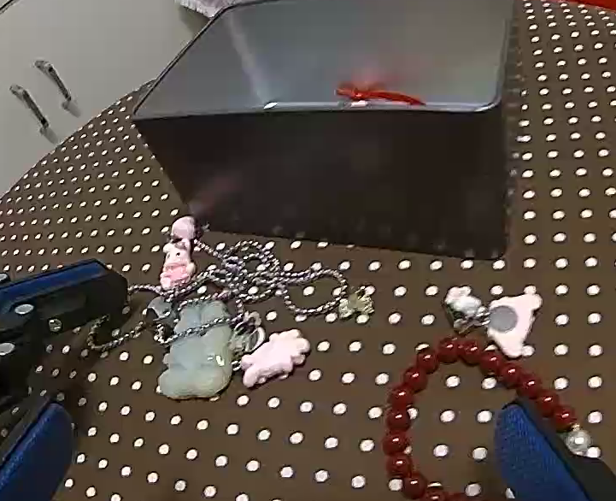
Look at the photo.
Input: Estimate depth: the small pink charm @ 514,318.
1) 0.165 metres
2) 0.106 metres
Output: 1
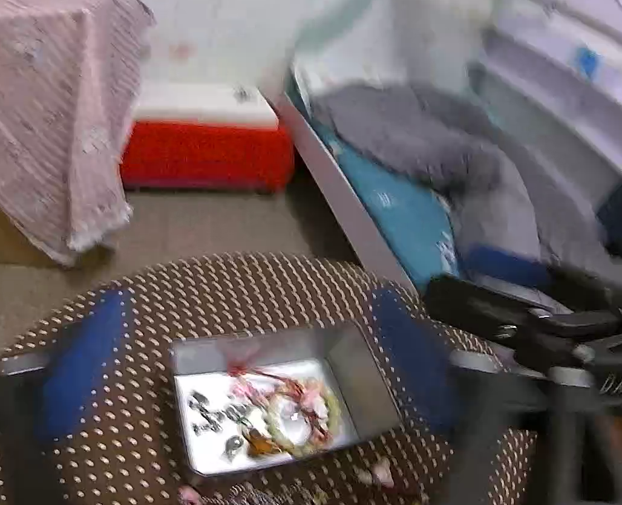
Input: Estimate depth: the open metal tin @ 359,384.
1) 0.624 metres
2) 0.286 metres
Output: 2
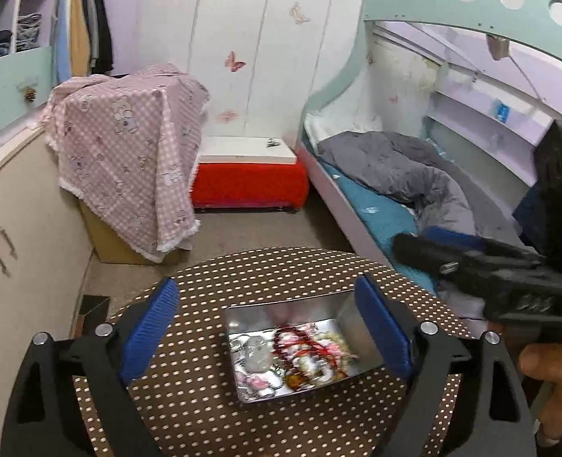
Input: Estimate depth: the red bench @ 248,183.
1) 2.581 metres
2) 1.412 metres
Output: 2
